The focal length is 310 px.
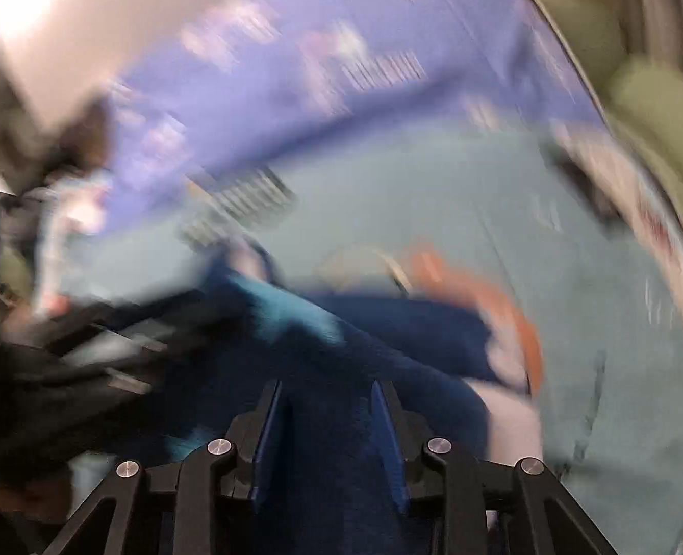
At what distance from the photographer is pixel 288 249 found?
1.010 feet

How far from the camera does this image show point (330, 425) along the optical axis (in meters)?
0.106

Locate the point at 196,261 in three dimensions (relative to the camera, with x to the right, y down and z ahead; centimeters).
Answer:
(-17.7, -2.2, 35.6)

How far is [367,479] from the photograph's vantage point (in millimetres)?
90

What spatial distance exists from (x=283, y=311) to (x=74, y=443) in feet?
0.342

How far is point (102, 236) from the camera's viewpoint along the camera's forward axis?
0.777 metres

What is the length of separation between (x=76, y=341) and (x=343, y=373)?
141 millimetres

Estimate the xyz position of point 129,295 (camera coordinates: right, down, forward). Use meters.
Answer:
(-0.294, 0.018, 0.366)

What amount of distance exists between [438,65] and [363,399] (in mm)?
731

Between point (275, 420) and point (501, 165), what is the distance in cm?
39.1

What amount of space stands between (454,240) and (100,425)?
27.7 centimetres

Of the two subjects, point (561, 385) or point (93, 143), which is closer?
point (561, 385)

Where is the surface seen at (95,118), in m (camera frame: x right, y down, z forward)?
(-1.005, -0.702, 0.883)

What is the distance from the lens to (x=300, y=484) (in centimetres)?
9.1

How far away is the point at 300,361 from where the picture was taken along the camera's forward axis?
0.126m

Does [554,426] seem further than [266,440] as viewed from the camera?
Yes

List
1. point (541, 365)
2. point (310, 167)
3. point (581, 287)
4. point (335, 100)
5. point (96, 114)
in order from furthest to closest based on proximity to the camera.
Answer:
point (96, 114) > point (335, 100) > point (310, 167) > point (581, 287) > point (541, 365)

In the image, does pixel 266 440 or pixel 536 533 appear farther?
pixel 266 440

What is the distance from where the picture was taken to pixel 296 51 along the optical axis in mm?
682

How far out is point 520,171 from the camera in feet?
1.097

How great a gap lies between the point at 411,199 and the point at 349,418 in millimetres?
263

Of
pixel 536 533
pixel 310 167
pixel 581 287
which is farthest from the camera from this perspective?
pixel 310 167

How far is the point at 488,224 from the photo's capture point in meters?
0.272
